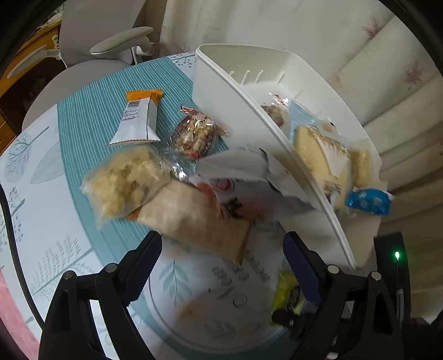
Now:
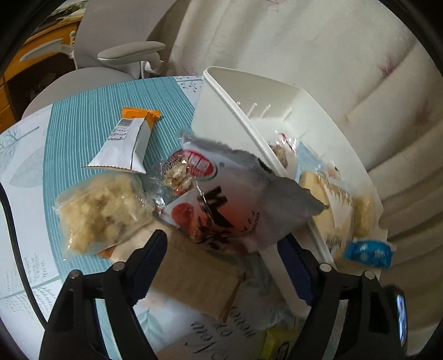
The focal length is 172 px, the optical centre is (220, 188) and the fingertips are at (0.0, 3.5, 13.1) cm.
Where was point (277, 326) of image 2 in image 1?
[289, 271]
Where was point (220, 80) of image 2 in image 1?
[212, 55]
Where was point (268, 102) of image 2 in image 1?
[261, 68]
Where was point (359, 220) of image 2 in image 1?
[357, 171]
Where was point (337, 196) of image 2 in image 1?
[331, 147]
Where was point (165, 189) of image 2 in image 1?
[179, 155]
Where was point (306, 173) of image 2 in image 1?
[300, 127]
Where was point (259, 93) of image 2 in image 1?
[251, 61]
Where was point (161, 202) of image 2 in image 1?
[177, 167]
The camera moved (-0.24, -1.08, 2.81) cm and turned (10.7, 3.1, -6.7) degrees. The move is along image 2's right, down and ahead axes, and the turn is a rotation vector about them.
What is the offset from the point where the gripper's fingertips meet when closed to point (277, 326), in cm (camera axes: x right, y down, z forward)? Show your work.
Same point in image 1: (289, 271)
Lens distortion: too large to triangulate
Depth: about 14.0 cm
Right of the camera: about 6.5 cm
Down from the camera: about 15.8 cm
From the fingertips = (right, down, depth) - fingertips = (6.5, 15.8, 14.0) - (0.0, 3.5, 13.1) = (6.5, 12.3, 0.9) cm
Would the fingertips close on that exact spot? no
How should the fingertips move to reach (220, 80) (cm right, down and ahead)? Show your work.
Same point in image 1: (212, 55)
Lens distortion: too large to triangulate
Depth: about 17.5 cm
Right of the camera: about -0.1 cm
Down from the camera: about -12.8 cm
From the fingertips = (right, down, depth) - fingertips = (-0.1, -12.8, 17.5) - (0.0, 3.5, 13.1) = (-0.1, -16.3, 4.4) cm
Would the fingertips close on that exact spot? no
